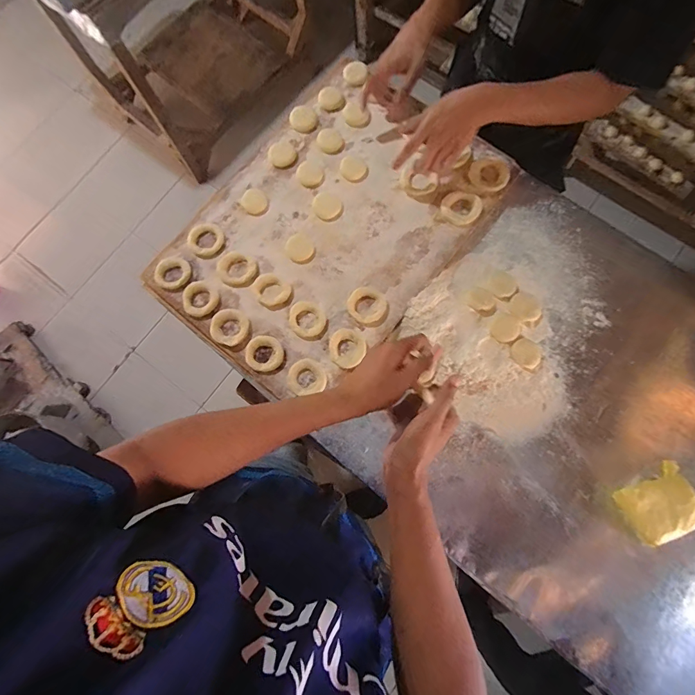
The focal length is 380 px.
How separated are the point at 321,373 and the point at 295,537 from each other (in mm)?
269

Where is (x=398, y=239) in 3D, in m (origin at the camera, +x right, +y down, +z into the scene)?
(0.093, -0.196, 0.698)

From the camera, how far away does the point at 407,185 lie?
711 mm

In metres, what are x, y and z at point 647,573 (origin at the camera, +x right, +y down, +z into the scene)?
(0.465, 0.350, 0.597)

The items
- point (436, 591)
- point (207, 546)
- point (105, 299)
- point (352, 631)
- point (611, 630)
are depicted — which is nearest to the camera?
point (207, 546)

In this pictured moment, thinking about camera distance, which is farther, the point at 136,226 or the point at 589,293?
the point at 136,226

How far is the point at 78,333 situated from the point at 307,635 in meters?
1.79

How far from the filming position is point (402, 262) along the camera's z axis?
0.69 m

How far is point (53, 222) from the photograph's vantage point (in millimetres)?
1860

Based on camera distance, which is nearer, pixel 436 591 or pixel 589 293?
pixel 436 591

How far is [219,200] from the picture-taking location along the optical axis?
730 millimetres

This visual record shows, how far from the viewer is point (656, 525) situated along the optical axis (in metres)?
0.57

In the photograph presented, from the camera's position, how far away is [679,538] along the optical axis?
57.8 centimetres

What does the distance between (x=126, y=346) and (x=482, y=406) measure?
1.56 meters

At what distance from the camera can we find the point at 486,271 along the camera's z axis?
0.69m

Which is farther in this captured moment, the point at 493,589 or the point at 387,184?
the point at 387,184

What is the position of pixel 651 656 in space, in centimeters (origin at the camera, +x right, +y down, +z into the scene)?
(44.9, 45.7, 56.8)

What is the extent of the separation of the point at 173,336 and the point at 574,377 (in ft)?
5.12

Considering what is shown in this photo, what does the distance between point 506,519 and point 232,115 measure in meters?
1.88

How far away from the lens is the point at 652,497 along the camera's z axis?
1.876 feet

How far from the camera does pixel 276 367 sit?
659 millimetres

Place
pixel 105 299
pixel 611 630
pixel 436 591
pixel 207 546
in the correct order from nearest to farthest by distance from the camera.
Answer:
pixel 207 546, pixel 436 591, pixel 611 630, pixel 105 299

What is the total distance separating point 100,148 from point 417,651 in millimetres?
2389
